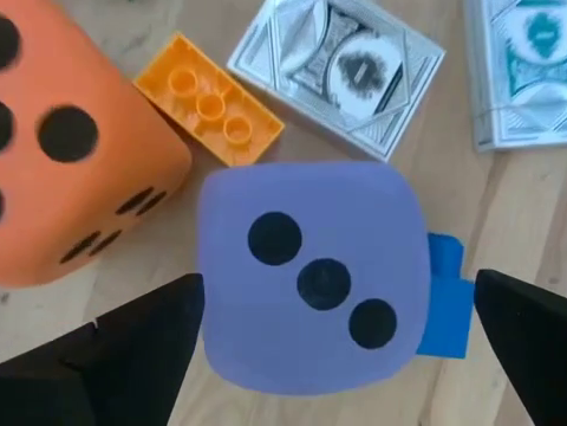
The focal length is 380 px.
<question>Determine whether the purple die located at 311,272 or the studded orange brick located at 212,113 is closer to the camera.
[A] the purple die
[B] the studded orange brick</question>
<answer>A</answer>
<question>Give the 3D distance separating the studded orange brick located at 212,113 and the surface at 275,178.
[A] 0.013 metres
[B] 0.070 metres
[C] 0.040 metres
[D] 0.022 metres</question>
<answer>B</answer>
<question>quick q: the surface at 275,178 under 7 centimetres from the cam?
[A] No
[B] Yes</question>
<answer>A</answer>
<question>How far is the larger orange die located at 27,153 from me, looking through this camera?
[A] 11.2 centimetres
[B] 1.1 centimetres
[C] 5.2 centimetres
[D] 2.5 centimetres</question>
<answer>A</answer>
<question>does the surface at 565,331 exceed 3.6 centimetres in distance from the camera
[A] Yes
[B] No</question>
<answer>A</answer>
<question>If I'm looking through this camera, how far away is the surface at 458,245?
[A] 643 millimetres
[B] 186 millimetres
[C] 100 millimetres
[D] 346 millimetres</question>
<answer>B</answer>
